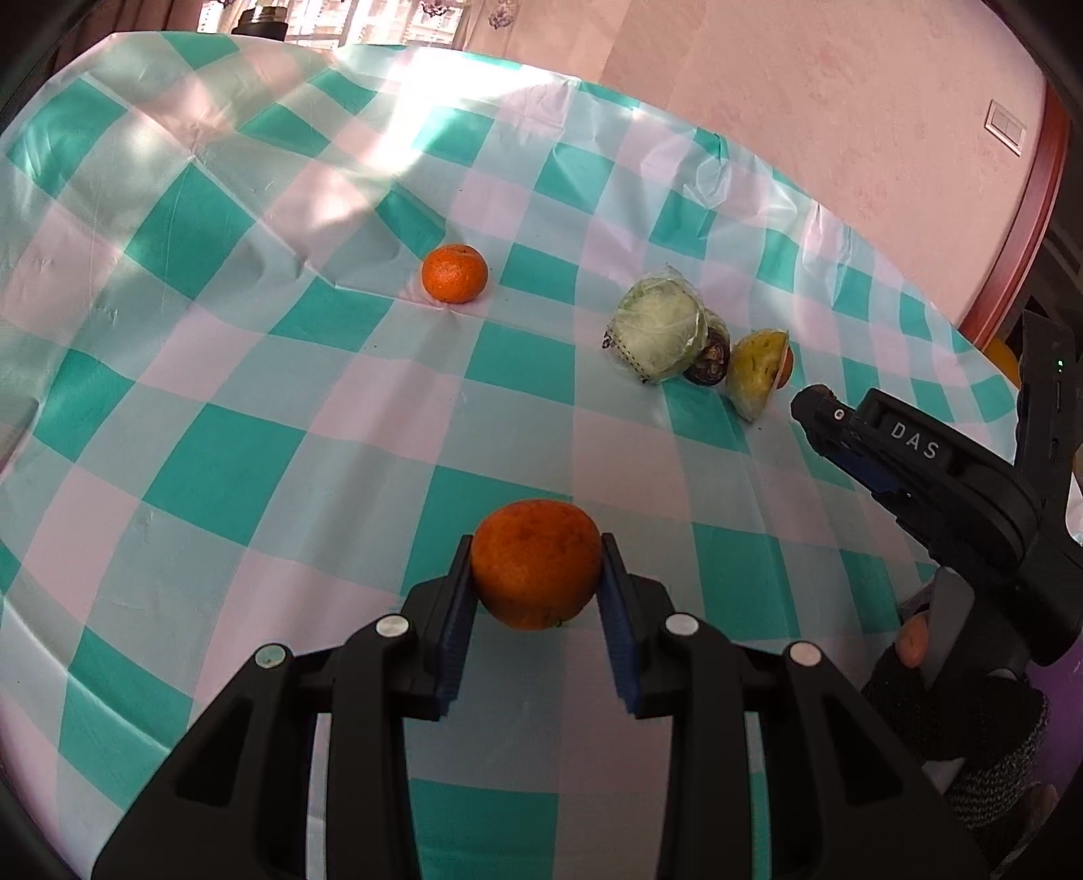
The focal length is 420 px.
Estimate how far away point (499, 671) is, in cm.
11.4
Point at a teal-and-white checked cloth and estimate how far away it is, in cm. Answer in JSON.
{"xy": [264, 438], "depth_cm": 14.2}
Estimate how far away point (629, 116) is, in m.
0.28
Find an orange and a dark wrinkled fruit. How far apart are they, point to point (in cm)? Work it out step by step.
Orange: at (535, 554), depth ≈ 9.7 cm
Dark wrinkled fruit: at (709, 367), depth ≈ 24.7 cm
Offset across the image ≈ 13.2 cm
Depth offset = 24.7 - 9.7 = 15.0 cm
Distance = √(offset across the image² + depth offset²) = √(13.2² + 15.0²) = 20.0 cm
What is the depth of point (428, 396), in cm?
18.5
